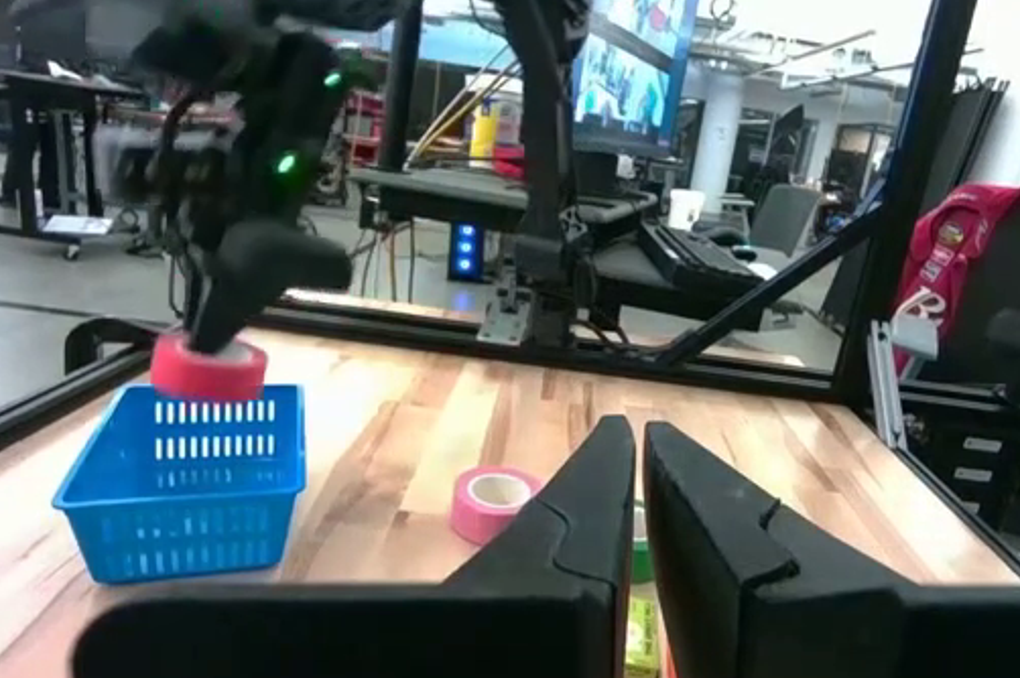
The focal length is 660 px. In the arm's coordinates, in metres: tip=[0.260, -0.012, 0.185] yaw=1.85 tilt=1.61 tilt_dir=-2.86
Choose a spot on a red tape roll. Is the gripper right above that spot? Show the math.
Red tape roll: at (206, 366)
Spot straight below the gripper: below the image
Error right in the image ≈ -0.209 m
Error up in the image ≈ 0.248 m
Image right, in the arm's axes = (cos(yaw), sin(yaw)) = (cos(1.85), sin(1.85)) = (-0.276, 0.961)
Image up, in the arm's axes = (-sin(yaw), cos(yaw)) = (-0.961, -0.276)
Move = error right · image right + error up · image up = -0.209 · (-0.276, 0.961) + 0.248 · (-0.961, -0.276) = (-0.181, -0.269) m
New position = tip + move = (0.260, -0.012) + (-0.181, -0.269) = (0.079, -0.281) m
Length of the move = √((-0.181)² + (-0.269)²) = 0.324 m
Lined up (within 0.02 m)? 0.324 ≥ 0.02, so no
